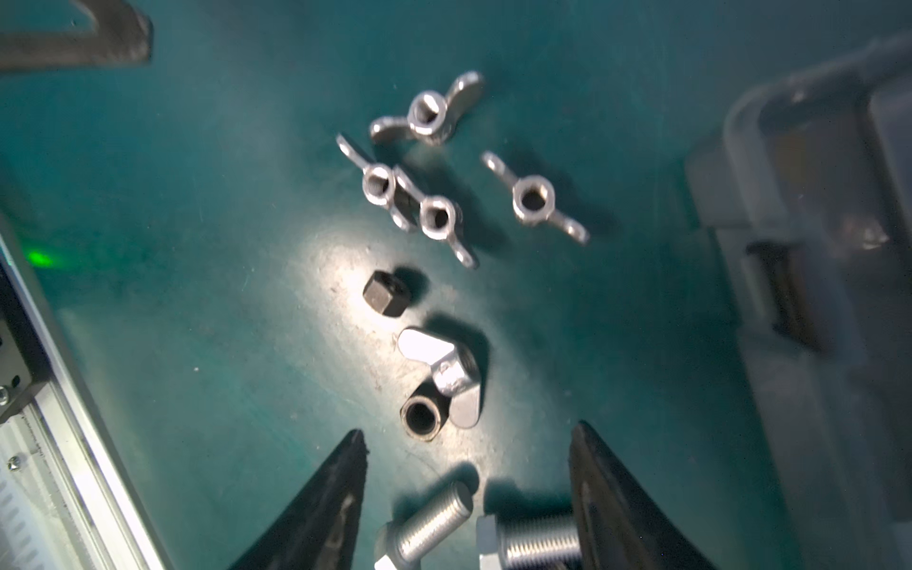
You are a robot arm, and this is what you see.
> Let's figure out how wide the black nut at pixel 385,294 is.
about 2.2 cm
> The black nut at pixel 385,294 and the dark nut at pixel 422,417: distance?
about 6.1 cm
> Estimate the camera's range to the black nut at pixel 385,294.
about 14.5 cm
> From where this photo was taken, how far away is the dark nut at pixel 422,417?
about 15.9 cm
